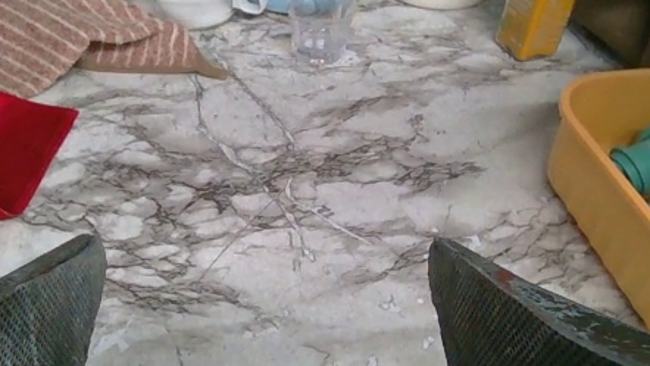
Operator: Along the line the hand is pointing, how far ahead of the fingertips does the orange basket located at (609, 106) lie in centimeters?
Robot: 21.2
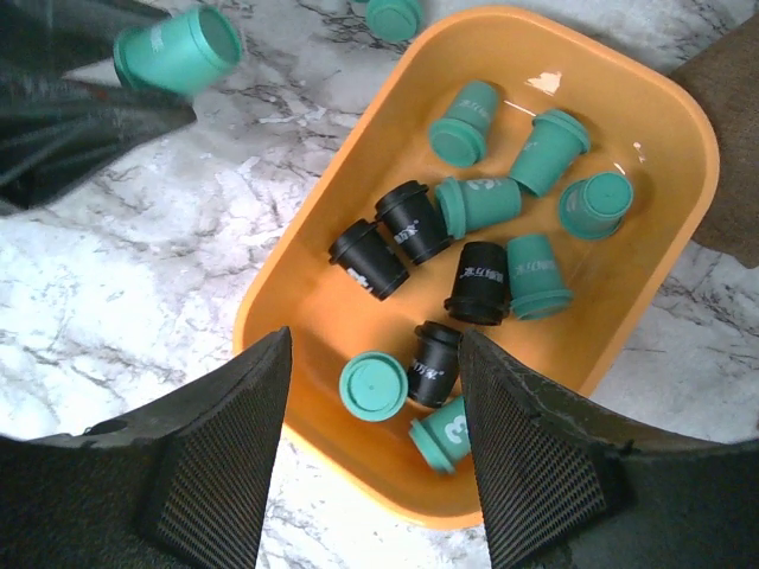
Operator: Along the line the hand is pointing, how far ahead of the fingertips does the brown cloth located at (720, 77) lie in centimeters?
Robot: 14.5
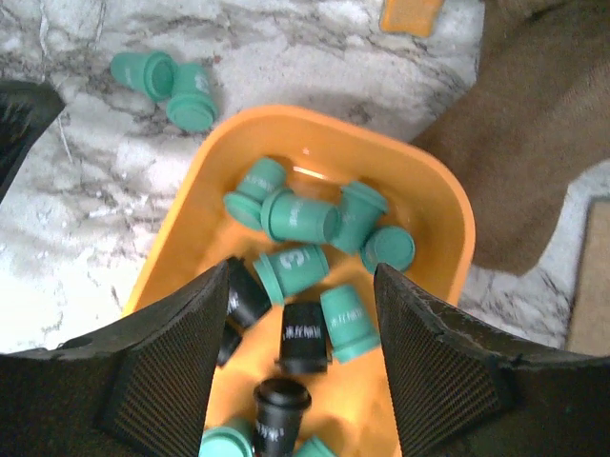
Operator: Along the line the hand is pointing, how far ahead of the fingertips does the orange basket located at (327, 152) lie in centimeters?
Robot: 11.4
